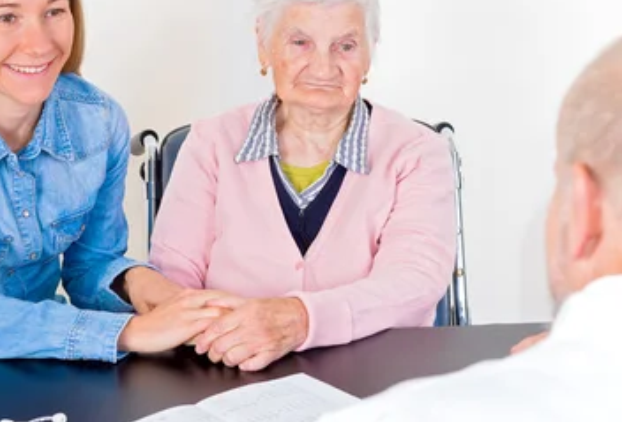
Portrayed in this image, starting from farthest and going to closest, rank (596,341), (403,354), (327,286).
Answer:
(327,286), (403,354), (596,341)

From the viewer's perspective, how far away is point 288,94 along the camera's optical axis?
2323mm

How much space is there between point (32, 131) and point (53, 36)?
0.18 meters

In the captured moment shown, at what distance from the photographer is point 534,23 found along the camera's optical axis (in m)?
3.27

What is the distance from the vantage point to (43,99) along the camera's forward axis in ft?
6.72

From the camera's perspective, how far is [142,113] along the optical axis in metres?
3.40

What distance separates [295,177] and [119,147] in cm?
37

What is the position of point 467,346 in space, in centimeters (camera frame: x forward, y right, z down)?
(182, 25, 22)

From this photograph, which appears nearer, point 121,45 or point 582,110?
point 582,110

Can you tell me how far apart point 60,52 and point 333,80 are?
54 cm

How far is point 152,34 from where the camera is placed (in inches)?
130

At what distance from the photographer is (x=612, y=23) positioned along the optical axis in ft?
10.7

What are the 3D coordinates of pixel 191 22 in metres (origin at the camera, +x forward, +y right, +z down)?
(3.31, -0.34, -0.55)

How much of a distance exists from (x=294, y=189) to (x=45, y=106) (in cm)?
52

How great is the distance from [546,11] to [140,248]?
1.39m

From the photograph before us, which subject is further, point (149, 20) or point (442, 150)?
point (149, 20)

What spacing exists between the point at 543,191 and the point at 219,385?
194 centimetres

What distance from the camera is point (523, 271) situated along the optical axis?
351 centimetres

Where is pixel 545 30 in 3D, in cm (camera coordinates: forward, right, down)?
(328, 67, -52)

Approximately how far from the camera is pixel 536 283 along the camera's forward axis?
3.53 metres

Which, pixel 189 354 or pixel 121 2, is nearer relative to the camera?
pixel 189 354

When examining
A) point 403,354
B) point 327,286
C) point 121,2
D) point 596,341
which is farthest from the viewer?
point 121,2

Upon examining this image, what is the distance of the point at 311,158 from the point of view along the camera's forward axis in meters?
2.36
